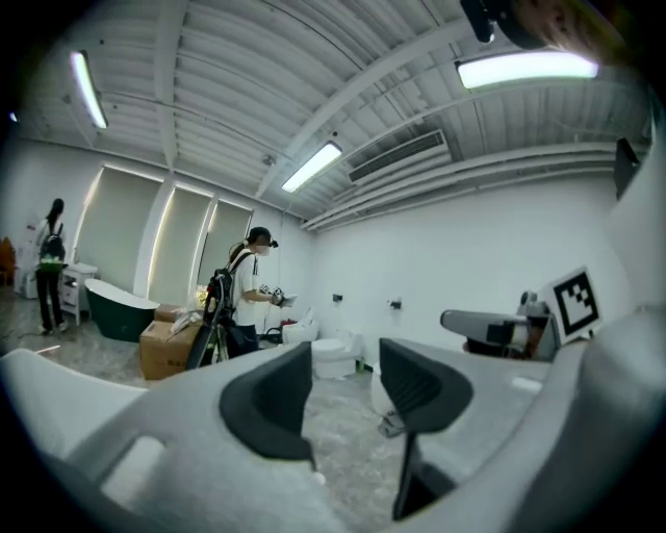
<question>The spot at <272, 135> is how far from the camera, in metres? Roughly is fine.</question>
<answer>1.6</answer>
<question>How far away from the viewer does the spot at <208, 203> sit, in metres? Roughly is fine.</question>
<answer>2.3</answer>
<question>Quick one: depth of the spot at <261, 210>, in metres? Roughly is fine.</question>
<answer>3.0</answer>
